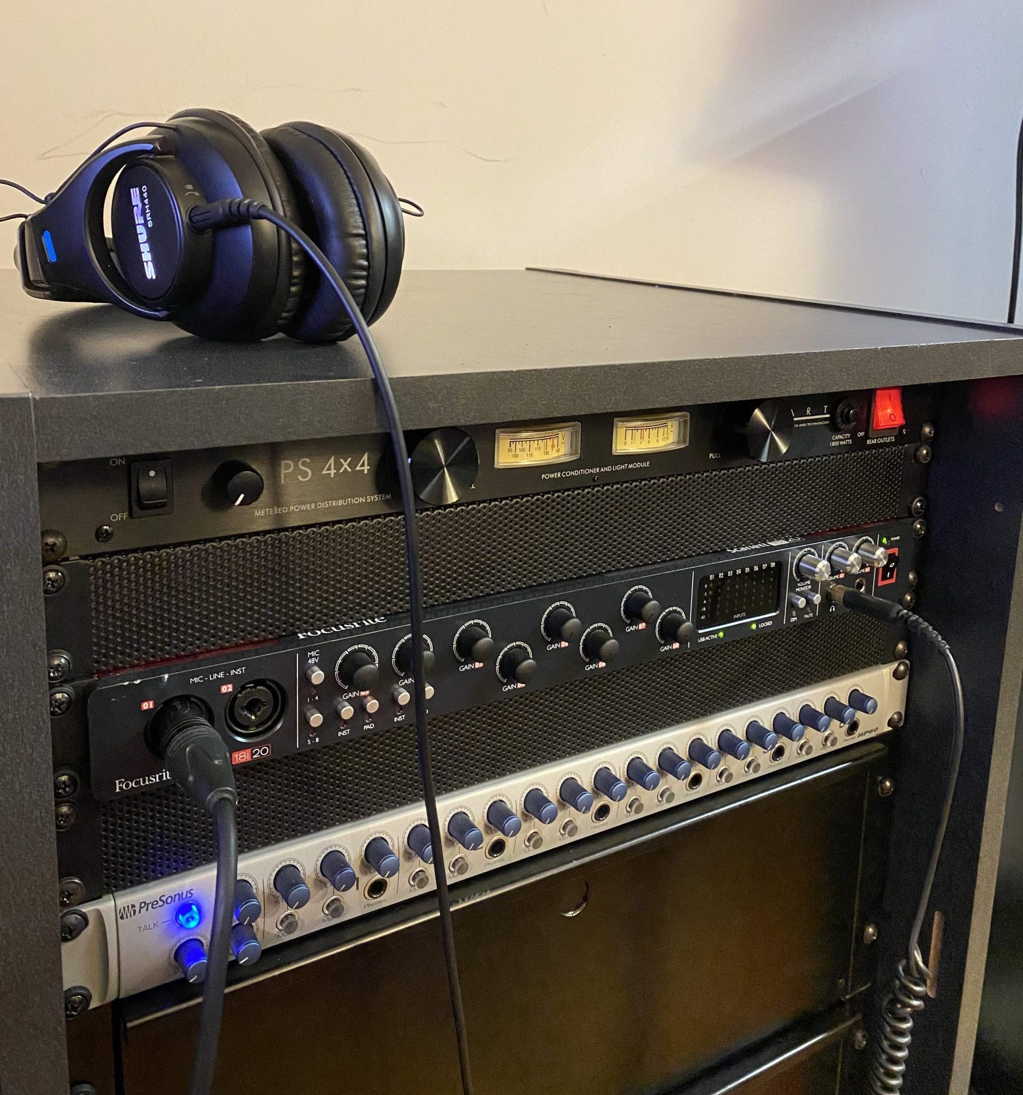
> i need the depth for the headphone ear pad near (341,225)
73.7 cm.
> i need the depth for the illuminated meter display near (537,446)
82.9 cm.
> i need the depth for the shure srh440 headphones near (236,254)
72.1 cm.
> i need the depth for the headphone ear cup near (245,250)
71.8 cm.
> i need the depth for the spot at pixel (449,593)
82.1 cm.
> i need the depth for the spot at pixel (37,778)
67.6 cm.
